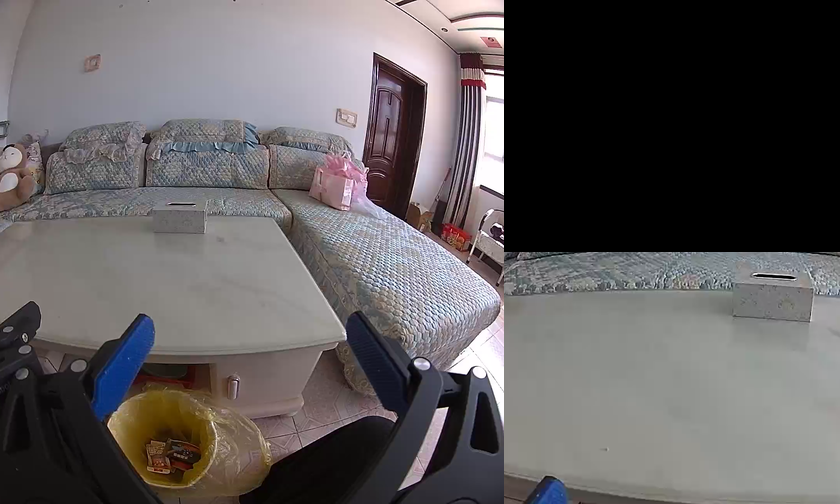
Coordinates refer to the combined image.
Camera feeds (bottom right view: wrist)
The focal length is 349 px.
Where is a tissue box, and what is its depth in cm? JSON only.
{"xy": [773, 302], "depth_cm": 78.2}
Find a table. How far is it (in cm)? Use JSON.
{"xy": [686, 395], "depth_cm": 57.3}
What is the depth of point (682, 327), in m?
0.781
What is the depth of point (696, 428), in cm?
50.8
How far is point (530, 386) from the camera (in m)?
0.601
